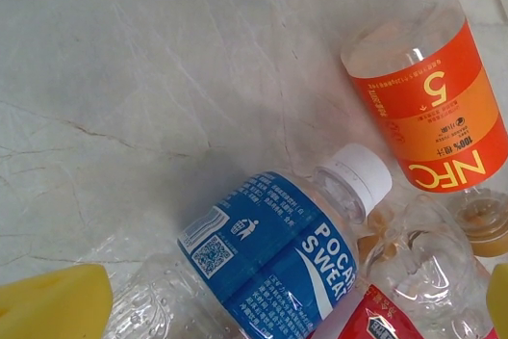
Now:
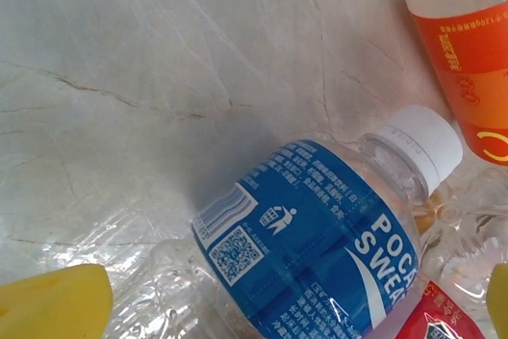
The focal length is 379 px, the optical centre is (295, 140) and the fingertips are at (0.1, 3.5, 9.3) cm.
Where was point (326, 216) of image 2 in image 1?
[280, 224]
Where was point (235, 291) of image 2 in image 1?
[211, 282]
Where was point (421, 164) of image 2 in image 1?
[358, 188]
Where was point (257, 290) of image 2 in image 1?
[228, 280]
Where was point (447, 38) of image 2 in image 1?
[374, 92]
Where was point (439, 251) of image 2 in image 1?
[382, 263]
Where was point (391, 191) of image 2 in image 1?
[334, 210]
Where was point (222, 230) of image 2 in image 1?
[202, 239]
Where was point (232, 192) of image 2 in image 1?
[210, 212]
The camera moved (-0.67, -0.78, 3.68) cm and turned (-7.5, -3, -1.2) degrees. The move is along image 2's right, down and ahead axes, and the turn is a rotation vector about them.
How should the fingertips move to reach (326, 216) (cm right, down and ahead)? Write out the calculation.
Match in image 1: (280, 224)
Lens distortion: small
Corrected for the turn = (280, 224) rotated by (7.5, 3, 1.2) degrees = (299, 173)
Parallax in y = 173 - 216 = -43 px
Pixels from centre = 173 - 140 = 33 px
Depth = (focal length * move down - pixels from centre * move ahead) / parallax = (379 * (-0.78) - 33 * 3.68) / (-43) = (-295.62 - 121.44) / (-43) = -417.06 / (-43) = 9.7 cm
Right of the camera = (x - centre x) * depth / focal length = (326 - 295) * 9.7 / 379 = 0.8 cm
Down from the camera = (y - centre y) * depth / focal length = (216 - 140) * 9.7 / 379 = 1.9 cm
Offset = (right, down, depth) - fingertips = (0.8, 1.9, 9.7) - (0.1, 3.5, 9.3) = (0.7, -1.6, 0.4) cm
Would closing now pinch that exact spot? maybe
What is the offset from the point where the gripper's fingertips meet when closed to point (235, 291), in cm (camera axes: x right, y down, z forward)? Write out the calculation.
Match in image 1: (211, 282)
Lens distortion: small
Corrected for the turn = (211, 282) rotated by (7.5, 3, 1.2) degrees = (232, 225)
Parallax in y = 225 - 291 = -66 px
Pixels from centre = 225 - 140 = 85 px
Depth = (focal length * move down - pixels from centre * move ahead) / parallax = (379 * (-0.78) - 85 * 3.68) / (-66) = (-295.62 - 312.8) / (-66) = -608.42 / (-66) = 9.2 cm
Right of the camera = (x - centre x) * depth / focal length = (235 - 295) * 9.2 / 379 = -1.5 cm
Down from the camera = (y - centre y) * depth / focal length = (291 - 140) * 9.2 / 379 = 3.7 cm
Offset = (right, down, depth) - fingertips = (-1.5, 3.7, 9.2) - (0.1, 3.5, 9.3) = (-1.6, 0.2, -0.1) cm
Would closing now pinch that exact spot? yes
